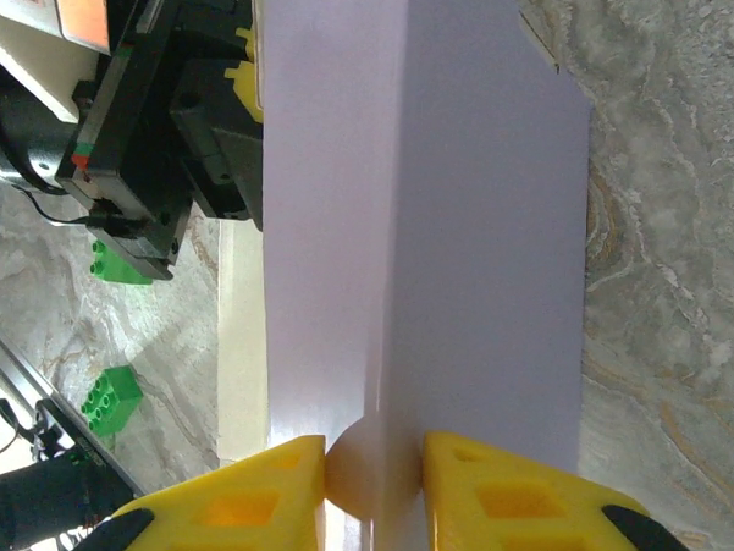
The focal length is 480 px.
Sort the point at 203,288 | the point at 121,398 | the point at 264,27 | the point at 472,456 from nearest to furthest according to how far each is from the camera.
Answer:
the point at 472,456, the point at 264,27, the point at 203,288, the point at 121,398

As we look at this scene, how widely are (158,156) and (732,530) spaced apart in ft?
0.759

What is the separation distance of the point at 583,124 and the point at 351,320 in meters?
0.147

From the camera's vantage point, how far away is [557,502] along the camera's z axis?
6.6 cm

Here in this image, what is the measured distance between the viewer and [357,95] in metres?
0.085

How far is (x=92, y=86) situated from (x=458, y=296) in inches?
4.83

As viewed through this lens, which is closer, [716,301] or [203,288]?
[716,301]

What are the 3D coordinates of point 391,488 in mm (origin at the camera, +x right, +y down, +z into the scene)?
(4, 37, 82)

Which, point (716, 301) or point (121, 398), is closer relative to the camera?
point (716, 301)

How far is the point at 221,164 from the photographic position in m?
0.153

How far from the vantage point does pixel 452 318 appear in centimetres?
9.8

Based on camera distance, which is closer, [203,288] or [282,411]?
[282,411]

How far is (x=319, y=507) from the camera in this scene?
78mm

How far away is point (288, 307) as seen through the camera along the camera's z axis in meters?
0.096

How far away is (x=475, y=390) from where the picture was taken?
10.7 centimetres

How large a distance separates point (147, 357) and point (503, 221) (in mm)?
333

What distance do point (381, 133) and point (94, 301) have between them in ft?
1.354

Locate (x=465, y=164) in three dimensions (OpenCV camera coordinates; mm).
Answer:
(21, -24, 101)

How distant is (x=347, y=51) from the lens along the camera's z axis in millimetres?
87

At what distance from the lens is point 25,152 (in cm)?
15.3

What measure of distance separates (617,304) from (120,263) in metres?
0.323

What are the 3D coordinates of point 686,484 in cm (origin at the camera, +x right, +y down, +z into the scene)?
(12.0, 7.8, 17.5)

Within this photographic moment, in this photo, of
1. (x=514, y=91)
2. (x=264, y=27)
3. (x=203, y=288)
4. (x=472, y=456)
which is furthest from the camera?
(x=203, y=288)
